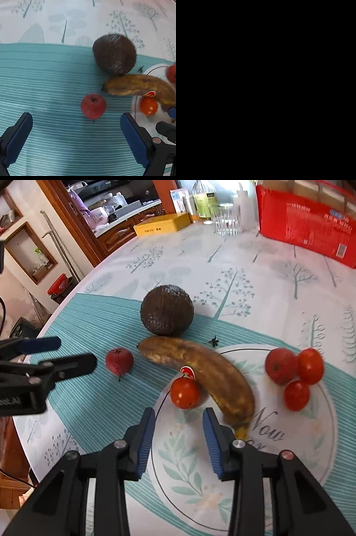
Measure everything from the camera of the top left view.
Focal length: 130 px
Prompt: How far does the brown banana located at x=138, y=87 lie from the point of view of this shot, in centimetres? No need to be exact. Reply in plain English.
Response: Seen from the camera, the brown banana located at x=138, y=87 lies at a depth of 16 cm.

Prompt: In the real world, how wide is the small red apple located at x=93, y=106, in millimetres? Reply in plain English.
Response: Side to side, the width of the small red apple located at x=93, y=106 is about 33 mm.

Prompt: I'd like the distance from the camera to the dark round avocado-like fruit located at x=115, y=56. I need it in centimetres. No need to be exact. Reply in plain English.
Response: The dark round avocado-like fruit located at x=115, y=56 has a depth from the camera of 15 cm.

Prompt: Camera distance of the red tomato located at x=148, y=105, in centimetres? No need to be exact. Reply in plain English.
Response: The z-distance from the camera to the red tomato located at x=148, y=105 is 16 cm.

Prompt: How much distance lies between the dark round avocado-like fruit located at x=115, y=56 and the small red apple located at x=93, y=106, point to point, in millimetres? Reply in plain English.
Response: The distance from the dark round avocado-like fruit located at x=115, y=56 to the small red apple located at x=93, y=106 is 68 mm.

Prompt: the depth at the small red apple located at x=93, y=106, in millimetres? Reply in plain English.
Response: From the lens, the small red apple located at x=93, y=106 is about 150 mm away.

